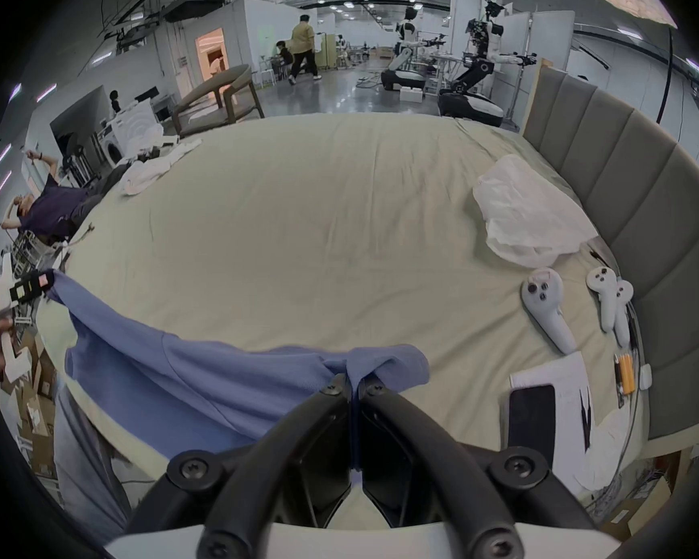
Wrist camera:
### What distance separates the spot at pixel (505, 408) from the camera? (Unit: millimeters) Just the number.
202

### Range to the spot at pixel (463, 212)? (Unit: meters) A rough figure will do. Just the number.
0.38

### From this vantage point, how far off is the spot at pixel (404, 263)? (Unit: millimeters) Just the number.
325

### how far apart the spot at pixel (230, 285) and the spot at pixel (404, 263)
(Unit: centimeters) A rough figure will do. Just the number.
26

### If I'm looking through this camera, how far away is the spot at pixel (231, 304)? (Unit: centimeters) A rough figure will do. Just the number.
30

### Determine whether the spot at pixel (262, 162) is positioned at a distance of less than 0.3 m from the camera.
no

